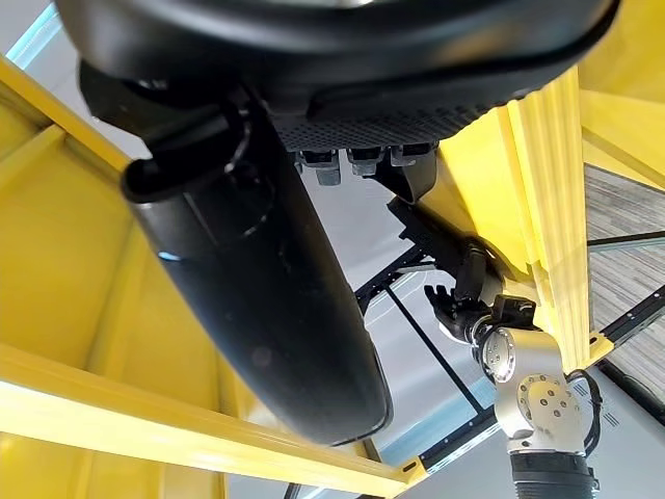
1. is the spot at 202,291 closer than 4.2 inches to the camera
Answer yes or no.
Yes.
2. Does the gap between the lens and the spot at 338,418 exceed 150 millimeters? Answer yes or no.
No.
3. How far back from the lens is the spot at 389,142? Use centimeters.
7.2 centimeters.
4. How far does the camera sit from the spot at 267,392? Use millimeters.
71 millimeters.
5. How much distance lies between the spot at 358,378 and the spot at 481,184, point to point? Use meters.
0.102 meters.
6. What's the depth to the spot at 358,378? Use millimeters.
73 millimeters.
